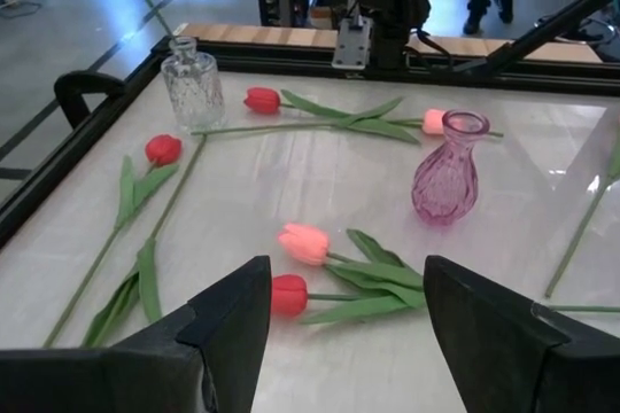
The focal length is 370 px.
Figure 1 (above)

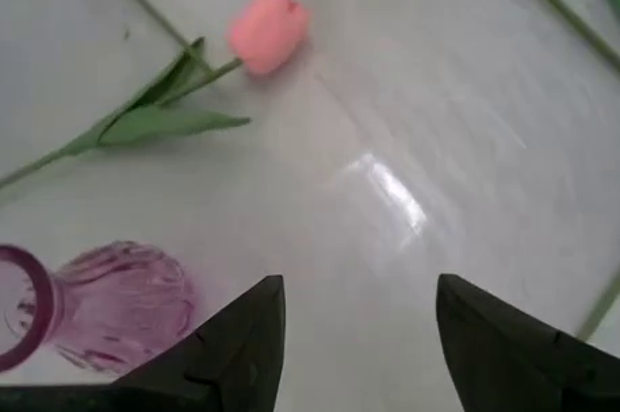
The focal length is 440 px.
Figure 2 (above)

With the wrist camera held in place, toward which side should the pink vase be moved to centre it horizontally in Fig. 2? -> Right
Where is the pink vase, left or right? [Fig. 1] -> Right
